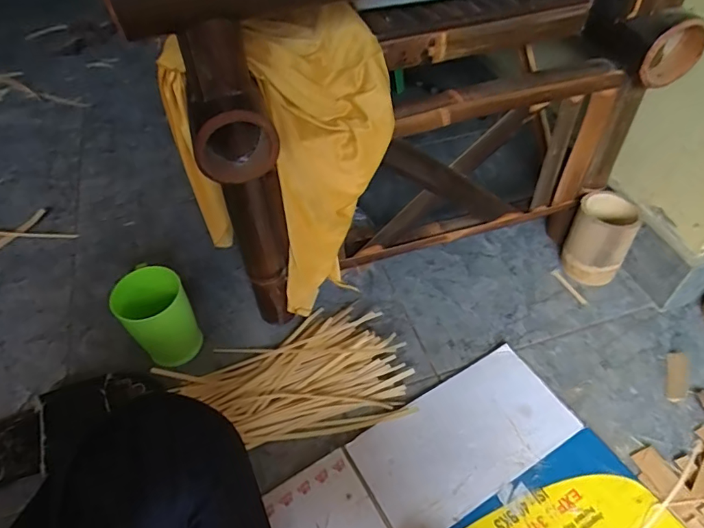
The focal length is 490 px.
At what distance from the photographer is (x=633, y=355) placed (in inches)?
27.16

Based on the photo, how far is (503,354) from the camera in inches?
27.08

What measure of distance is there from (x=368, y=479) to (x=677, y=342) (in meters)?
0.49

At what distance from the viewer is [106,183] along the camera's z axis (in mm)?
989

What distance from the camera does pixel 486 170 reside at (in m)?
0.97

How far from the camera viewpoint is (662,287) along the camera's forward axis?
2.389ft

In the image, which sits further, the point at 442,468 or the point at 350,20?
the point at 442,468

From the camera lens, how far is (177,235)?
86.6 centimetres

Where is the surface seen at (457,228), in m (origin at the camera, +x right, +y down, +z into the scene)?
(0.157, -0.053, 0.723)

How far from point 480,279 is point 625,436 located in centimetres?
29.6

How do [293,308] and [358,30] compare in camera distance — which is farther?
[293,308]

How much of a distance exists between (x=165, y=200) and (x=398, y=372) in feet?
1.86

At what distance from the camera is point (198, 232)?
86.1cm

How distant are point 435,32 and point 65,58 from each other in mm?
1227

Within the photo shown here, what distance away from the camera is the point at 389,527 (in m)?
0.56

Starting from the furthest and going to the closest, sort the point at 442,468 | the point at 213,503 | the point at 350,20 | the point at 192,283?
1. the point at 192,283
2. the point at 442,468
3. the point at 350,20
4. the point at 213,503

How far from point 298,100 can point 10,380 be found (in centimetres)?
58.5

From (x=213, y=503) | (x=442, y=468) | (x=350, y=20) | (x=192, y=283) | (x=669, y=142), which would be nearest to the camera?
(x=213, y=503)

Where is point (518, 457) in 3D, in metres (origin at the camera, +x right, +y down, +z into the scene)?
(0.204, 0.238, 0.598)

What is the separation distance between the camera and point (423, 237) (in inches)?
28.08

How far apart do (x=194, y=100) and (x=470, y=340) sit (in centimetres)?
48.7

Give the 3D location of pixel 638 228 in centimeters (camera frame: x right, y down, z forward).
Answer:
(41.3, -5.2, 70.2)

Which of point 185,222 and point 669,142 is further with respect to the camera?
point 185,222
